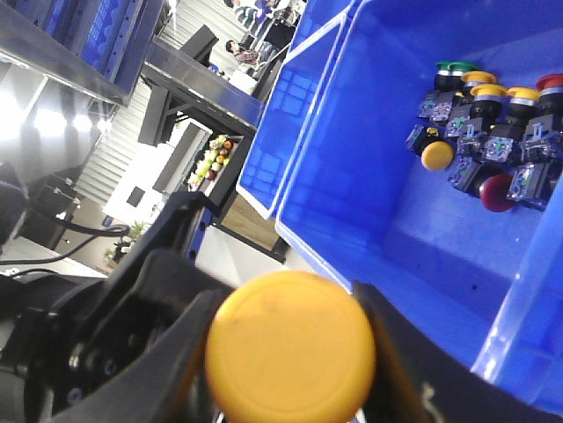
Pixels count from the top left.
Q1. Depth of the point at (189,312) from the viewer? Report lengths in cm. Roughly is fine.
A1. I'd estimate 10 centimeters.

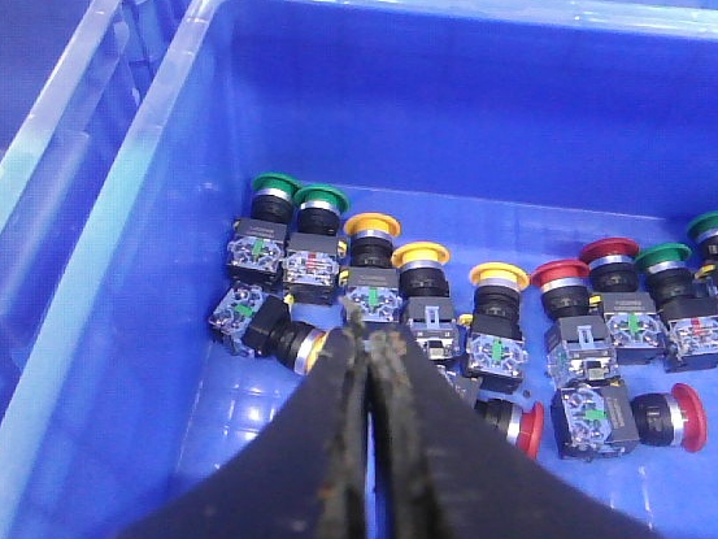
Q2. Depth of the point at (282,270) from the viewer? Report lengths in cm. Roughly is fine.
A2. I'd estimate 42 centimeters.

